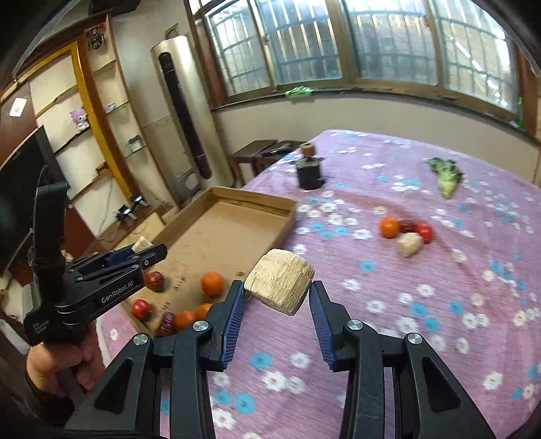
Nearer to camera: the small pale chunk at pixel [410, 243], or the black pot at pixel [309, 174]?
Comparing the small pale chunk at pixel [410, 243] and the black pot at pixel [309, 174], the smaller distance from the camera belongs to the small pale chunk.
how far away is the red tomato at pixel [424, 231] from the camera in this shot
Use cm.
The red tomato at pixel [424, 231] has a depth from the camera of 24.8 centimetres.
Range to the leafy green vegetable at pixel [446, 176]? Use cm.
The leafy green vegetable at pixel [446, 176] has a depth from the camera of 33.2 centimetres.
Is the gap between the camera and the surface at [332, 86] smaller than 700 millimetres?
No.
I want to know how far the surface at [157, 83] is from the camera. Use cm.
Relative to the camera, the surface at [157, 83] sits at a depth of 132.2 centimetres.
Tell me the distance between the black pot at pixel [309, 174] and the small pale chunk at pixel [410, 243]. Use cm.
The real-world distance between the black pot at pixel [309, 174] and the small pale chunk at pixel [410, 243] is approximately 24.2 centimetres.
